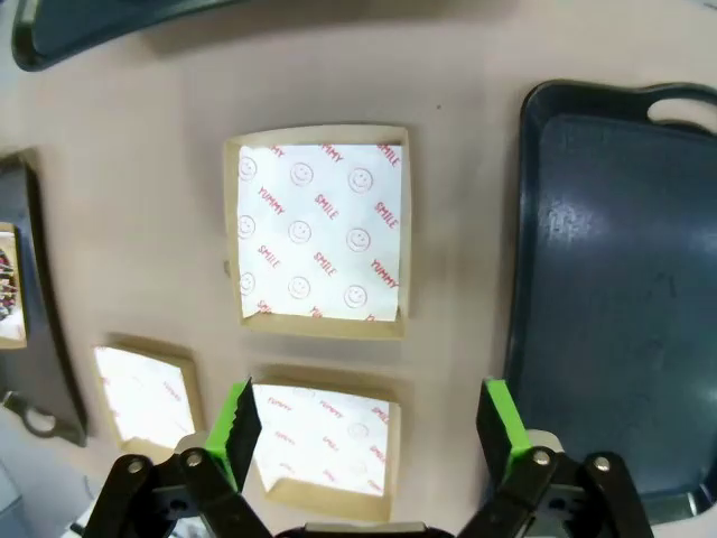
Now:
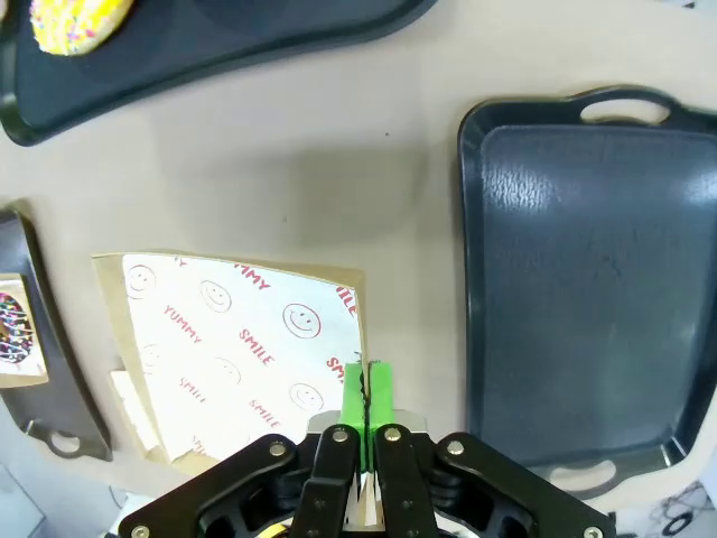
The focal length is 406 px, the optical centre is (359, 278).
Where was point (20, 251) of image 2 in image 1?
[19, 203]
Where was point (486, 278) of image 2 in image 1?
[534, 283]
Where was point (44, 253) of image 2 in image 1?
[43, 208]
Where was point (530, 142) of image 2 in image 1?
[594, 135]
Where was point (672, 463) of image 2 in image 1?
[698, 511]
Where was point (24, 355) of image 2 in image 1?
[4, 314]
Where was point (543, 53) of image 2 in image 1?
[612, 44]
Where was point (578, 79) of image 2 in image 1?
[646, 76]
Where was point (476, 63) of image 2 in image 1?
[542, 44]
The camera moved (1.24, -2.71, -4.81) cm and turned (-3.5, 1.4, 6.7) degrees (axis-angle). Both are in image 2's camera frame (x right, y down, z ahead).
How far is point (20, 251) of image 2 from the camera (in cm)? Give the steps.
In image 1: (19, 203)
Lens distortion: too large to triangulate
Depth by eye ≈ 38.0 cm
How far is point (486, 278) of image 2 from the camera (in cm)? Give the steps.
In image 1: (534, 283)
Lens distortion: too large to triangulate
Depth by eye ≈ 32.4 cm
